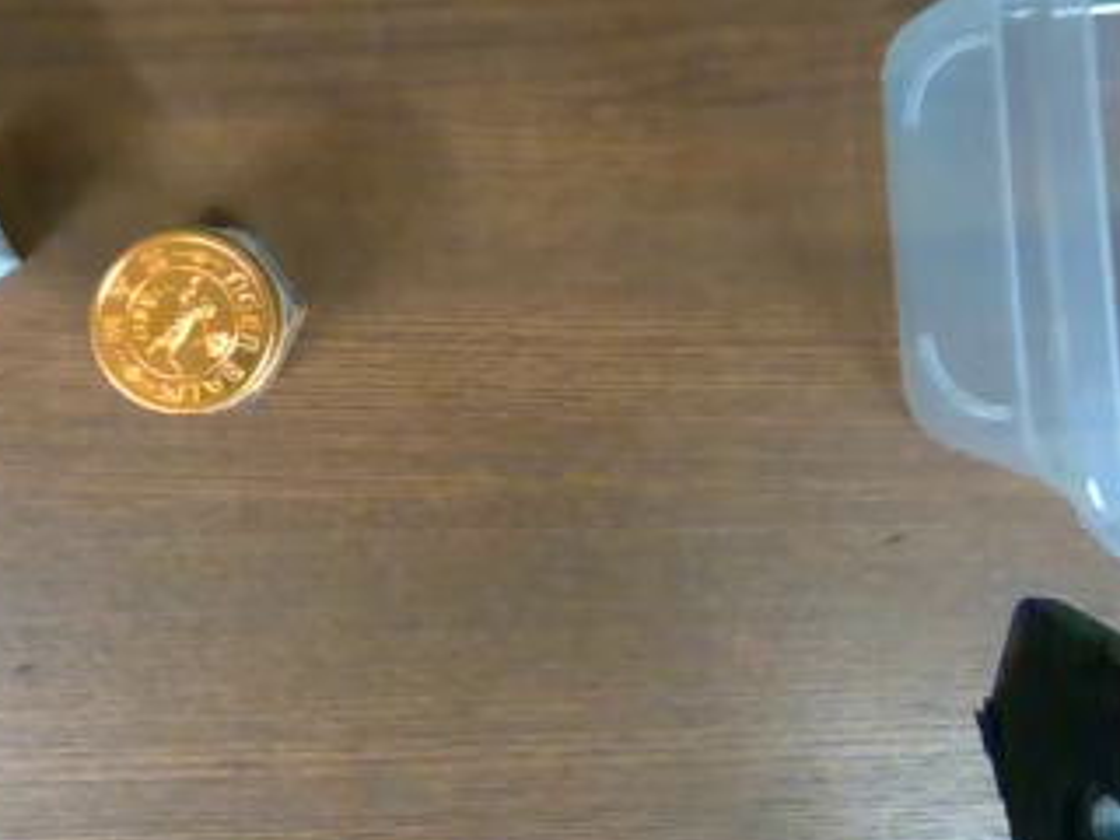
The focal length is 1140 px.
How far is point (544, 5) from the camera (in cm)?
29.4
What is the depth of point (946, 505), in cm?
29.3
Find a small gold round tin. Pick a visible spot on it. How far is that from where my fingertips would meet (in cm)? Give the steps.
Where the fingertips would meet: at (445, 669), depth ~ 9.5 cm
Small gold round tin: at (197, 313), depth ~ 23.6 cm
Ahead = object depth - fingertip depth = 23.6 - 9.5 = 14.1 cm
Right of the fingertips ~ -5.3 cm
Down from the fingertips ~ -2.4 cm
Total distance = sqrt(ahead**2 + right**2 + down**2) = sqrt(14.1**2 + (-5.3)**2 + (-2.4)**2) = 15.3 cm
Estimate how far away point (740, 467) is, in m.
0.292
